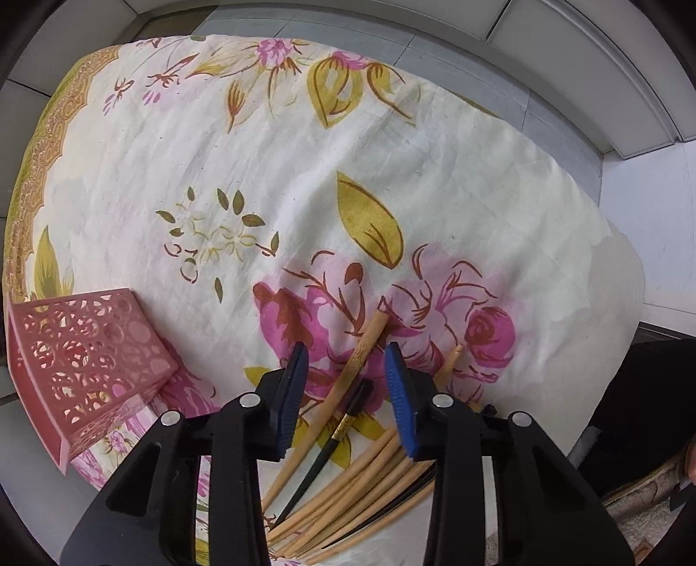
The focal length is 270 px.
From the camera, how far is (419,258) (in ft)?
0.423

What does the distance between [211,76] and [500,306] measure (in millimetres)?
232

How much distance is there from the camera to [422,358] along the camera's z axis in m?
0.134

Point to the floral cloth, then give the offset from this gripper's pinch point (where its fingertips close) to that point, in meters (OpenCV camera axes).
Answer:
(305,183), offset (-0.021, -0.085, -0.004)

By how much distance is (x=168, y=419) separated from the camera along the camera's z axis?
0.199ft

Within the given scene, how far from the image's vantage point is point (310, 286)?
13.2 centimetres

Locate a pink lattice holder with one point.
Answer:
(83, 362)

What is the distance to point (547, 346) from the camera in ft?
0.422

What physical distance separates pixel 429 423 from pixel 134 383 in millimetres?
142

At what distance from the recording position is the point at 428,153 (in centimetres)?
12.2

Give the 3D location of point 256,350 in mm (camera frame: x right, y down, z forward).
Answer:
(-50, 36, 137)

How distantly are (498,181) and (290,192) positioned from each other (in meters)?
0.111

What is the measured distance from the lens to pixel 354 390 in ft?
0.448

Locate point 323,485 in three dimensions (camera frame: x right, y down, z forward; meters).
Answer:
(-0.017, 0.137, 0.145)

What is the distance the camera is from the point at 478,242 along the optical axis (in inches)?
4.96

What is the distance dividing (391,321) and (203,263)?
107 millimetres
